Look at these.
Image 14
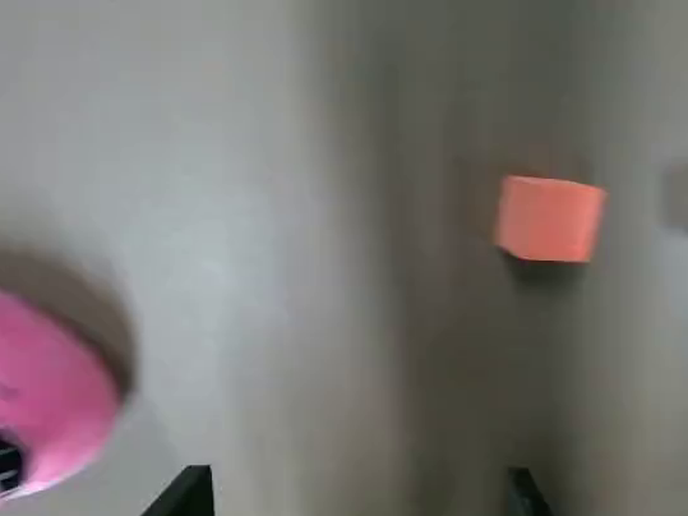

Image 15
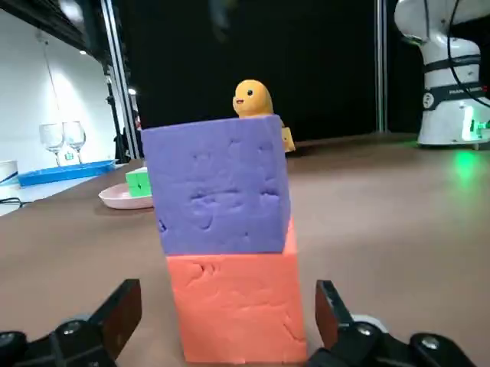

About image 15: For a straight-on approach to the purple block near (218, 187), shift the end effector 0.1 in to the left and 2.1 in up.
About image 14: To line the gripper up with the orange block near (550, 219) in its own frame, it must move 3.8 in up.
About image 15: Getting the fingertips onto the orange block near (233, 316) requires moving 0.1 in to the right, 0.4 in down and 0.5 in back.
